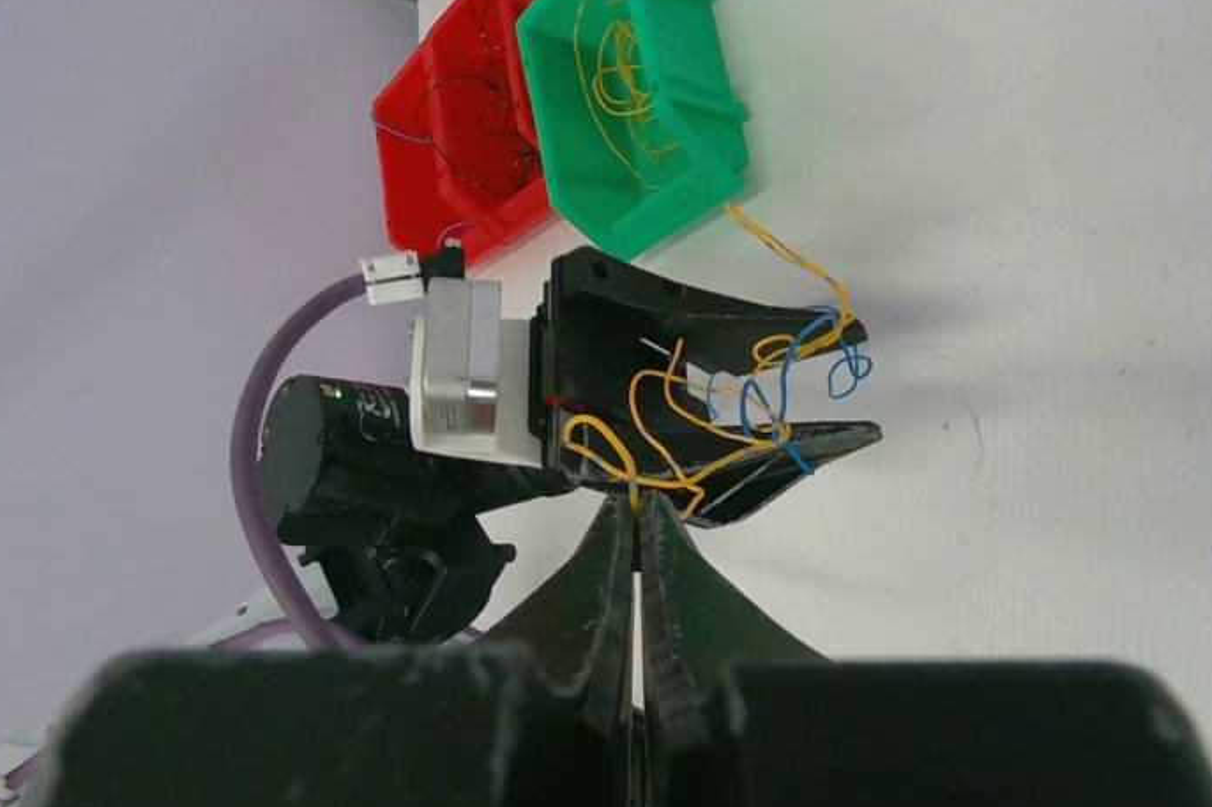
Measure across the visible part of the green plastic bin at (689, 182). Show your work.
Real size ≈ 13.6 cm
Edge pixels: (537, 130), (730, 93)
Apparent size = sqrt((730 - 537)^2 + (130 - 93)^2) = 197 px
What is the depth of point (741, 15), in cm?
48.6
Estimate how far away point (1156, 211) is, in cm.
32.0
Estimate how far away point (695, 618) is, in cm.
8.1
